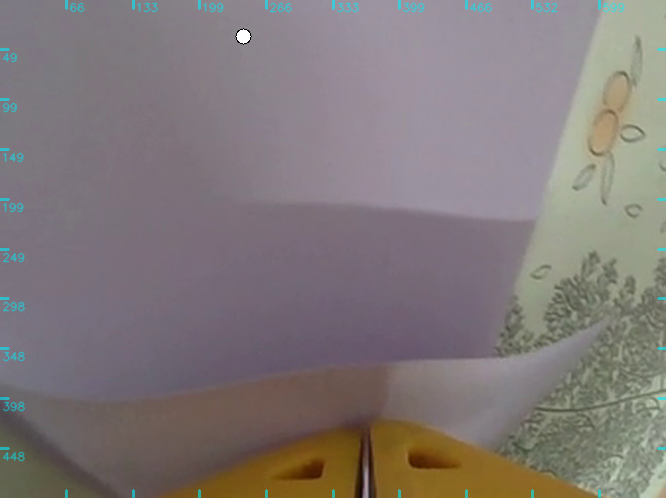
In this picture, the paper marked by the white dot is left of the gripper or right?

left

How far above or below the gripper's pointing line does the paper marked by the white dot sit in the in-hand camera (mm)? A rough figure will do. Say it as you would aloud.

forty-nine millimetres up

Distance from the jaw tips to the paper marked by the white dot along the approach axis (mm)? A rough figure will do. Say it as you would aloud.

fourteen millimetres

